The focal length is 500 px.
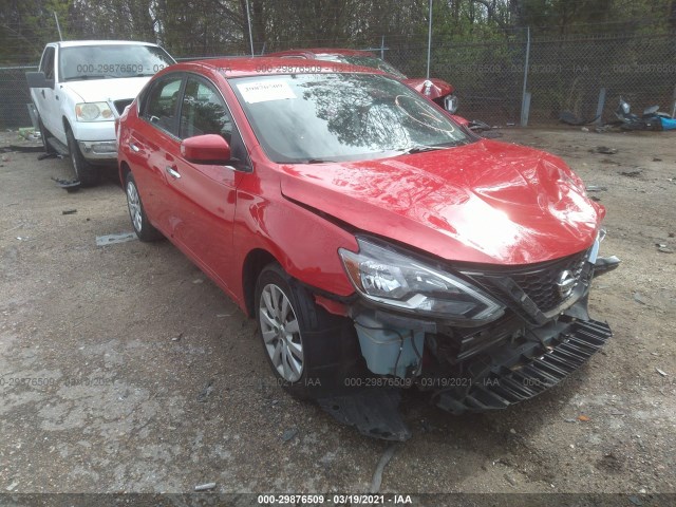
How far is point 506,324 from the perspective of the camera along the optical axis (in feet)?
7.16

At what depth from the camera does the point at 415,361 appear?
2.20m

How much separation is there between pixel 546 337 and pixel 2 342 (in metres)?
3.49

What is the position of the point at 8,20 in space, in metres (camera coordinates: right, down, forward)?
(-10.58, -7.49, 16.09)

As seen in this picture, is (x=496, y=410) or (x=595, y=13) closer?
(x=496, y=410)

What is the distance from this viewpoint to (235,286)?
306 centimetres

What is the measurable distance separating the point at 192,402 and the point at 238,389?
0.26 metres

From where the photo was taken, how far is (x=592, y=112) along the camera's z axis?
11.7m

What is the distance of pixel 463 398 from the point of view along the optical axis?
7.54 ft

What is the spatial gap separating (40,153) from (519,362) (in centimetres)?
1090

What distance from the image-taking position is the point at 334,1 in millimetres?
13320

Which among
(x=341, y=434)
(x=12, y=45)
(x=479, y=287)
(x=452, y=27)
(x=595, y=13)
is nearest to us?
(x=479, y=287)

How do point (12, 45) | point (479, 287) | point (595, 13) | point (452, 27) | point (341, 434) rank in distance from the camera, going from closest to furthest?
point (479, 287), point (341, 434), point (595, 13), point (452, 27), point (12, 45)

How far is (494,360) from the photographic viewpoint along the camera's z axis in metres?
2.35

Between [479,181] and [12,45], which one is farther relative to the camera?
[12,45]

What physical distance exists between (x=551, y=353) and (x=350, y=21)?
12.7m

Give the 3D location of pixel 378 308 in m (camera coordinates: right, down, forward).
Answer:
(0.17, 0.23, 2.04)

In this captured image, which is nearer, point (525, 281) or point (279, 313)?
point (525, 281)

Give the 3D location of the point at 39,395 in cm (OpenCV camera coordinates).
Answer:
(-172, 82, 288)

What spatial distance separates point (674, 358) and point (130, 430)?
3.09m

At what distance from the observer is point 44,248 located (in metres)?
5.09

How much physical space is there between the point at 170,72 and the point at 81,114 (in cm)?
319

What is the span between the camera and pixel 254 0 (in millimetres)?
14094
